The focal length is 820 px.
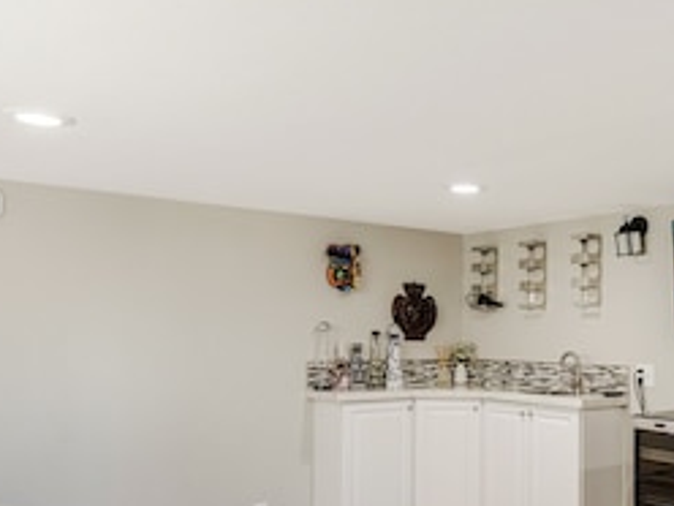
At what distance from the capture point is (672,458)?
3.48 m

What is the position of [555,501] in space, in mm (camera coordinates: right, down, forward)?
(1222, 1396, 4353)

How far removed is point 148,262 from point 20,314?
0.66m

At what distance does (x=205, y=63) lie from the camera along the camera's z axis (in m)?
2.42

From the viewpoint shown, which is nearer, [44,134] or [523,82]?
[523,82]

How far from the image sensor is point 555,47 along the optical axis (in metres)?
2.07

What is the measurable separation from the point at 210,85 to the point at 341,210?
2.43 m

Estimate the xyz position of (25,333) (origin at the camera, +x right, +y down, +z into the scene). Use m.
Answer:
(-1.47, 0.42, 4.47)

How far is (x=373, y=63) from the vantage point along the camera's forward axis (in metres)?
2.31

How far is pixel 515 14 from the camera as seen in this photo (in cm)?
188

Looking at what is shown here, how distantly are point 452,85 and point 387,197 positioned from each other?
2.00m

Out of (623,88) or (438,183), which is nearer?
(623,88)

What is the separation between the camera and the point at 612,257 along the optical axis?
182 inches

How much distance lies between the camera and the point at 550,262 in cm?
510

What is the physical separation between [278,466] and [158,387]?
0.85 meters

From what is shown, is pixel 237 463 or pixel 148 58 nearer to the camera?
pixel 148 58

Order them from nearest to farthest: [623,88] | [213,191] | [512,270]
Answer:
[623,88]
[213,191]
[512,270]

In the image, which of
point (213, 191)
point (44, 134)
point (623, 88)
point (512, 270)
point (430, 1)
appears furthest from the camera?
point (512, 270)

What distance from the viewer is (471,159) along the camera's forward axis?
3405 millimetres

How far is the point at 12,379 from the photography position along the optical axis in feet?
14.5

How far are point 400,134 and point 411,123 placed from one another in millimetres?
162

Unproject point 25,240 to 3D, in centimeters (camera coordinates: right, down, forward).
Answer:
(-146, -4, 451)

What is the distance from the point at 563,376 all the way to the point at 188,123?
2908 mm
